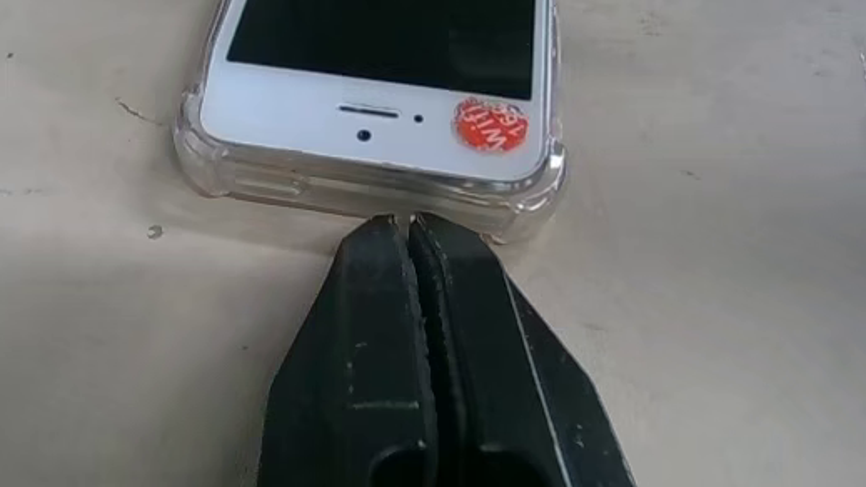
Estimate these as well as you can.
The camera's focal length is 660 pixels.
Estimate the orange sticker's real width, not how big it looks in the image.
About 1.1 cm across.
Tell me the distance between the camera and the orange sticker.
It's 10.0 cm away.
